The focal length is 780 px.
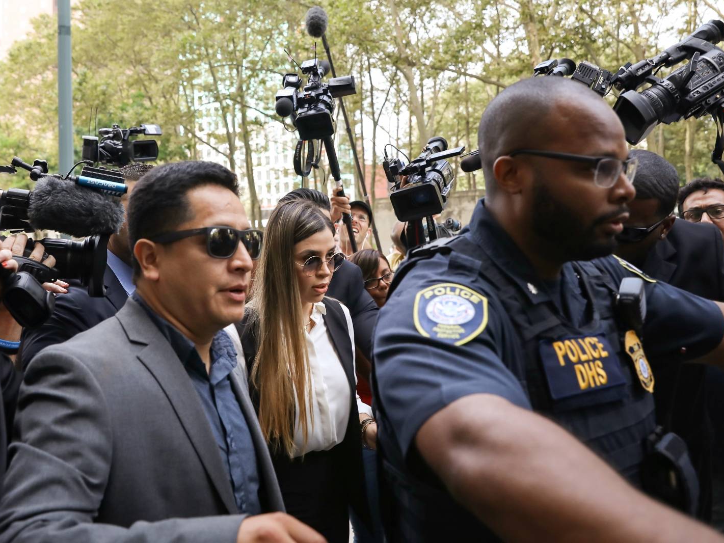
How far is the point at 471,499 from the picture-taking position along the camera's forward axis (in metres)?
1.29

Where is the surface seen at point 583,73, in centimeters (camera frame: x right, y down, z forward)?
(91, -81, 319)

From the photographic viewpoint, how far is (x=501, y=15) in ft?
57.8

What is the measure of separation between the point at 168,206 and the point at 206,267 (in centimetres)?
20

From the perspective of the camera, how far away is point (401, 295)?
1.71 metres

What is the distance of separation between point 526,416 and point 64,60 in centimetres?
928

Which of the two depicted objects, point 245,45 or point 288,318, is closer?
point 288,318

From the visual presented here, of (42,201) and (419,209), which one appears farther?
(419,209)

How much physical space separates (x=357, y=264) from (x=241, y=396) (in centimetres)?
327

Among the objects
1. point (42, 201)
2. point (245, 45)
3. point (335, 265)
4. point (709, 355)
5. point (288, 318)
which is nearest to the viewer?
point (709, 355)

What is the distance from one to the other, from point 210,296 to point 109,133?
3.54 metres

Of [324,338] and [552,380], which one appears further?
[324,338]

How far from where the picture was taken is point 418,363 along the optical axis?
147 cm

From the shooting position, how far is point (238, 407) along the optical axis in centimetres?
228

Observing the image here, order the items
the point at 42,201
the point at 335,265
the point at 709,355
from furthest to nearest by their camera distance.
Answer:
the point at 335,265 > the point at 42,201 > the point at 709,355

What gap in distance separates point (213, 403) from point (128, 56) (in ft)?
78.8

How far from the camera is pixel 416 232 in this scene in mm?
4142

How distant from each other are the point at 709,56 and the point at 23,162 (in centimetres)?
300

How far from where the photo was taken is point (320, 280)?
3.56 m

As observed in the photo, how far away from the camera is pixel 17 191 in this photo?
2970 mm

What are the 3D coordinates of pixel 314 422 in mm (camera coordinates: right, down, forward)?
(-199, 627, 3230)

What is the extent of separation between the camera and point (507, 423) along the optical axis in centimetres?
130

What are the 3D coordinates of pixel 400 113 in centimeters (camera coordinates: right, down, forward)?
(142, -582, 2854)
